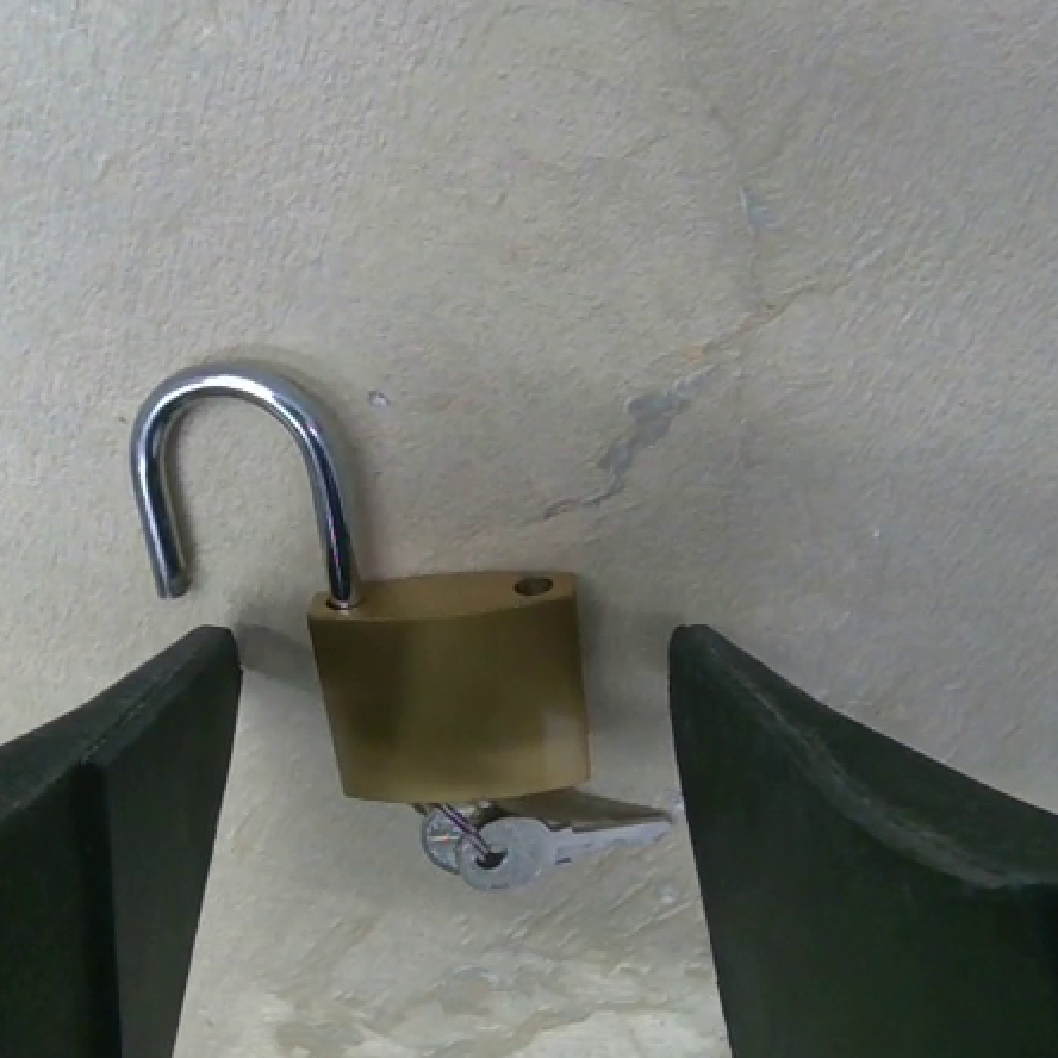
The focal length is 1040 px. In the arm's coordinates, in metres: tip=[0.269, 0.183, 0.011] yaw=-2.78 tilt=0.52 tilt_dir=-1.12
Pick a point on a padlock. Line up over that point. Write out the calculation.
Padlock: pixel (446, 649)
Where the gripper would land: (451, 646)
Error right in the image ≈ 0.000 m
Error up in the image ≈ 0.004 m
Image right, in the arm's axes = (cos(yaw), sin(yaw)) = (cos(-2.78), sin(-2.78)) = (-0.935, -0.354)
Image up, in the arm's axes = (-sin(yaw), cos(yaw)) = (0.354, -0.935)
Move = error right · image right + error up · image up = 0.000 · (-0.935, -0.354) + 0.004 · (0.354, -0.935) = (0.001, -0.004) m
Goal = tip + move = (0.269, 0.183) + (0.001, -0.004) = (0.270, 0.179) m
Length of the move = √(0.001² + (-0.004)²) = 0.004 m
Lined up to begin with (within 0.02 m)? 0.004 < 0.02, so yes
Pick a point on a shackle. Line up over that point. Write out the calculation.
Shackle: pixel (229, 380)
Where the gripper would land: (451, 646)
Error right in the image ≈ -0.029 m
Error up in the image ≈ 0.040 m
Image right, in the arm's axes = (cos(yaw), sin(yaw)) = (cos(-2.78), sin(-2.78)) = (-0.935, -0.354)
Image up, in the arm's axes = (-sin(yaw), cos(yaw)) = (0.354, -0.935)
Move = error right · image right + error up · image up = -0.029 · (-0.935, -0.354) + 0.040 · (0.354, -0.935) = (0.041, -0.027) m
Goal = tip + move = (0.269, 0.183) + (0.041, -0.027) = (0.310, 0.156) m
Length of the move = √(0.041² + (-0.027)²) = 0.049 m
Lined up to begin with (within 0.02 m)? 0.049 ≥ 0.02, so no
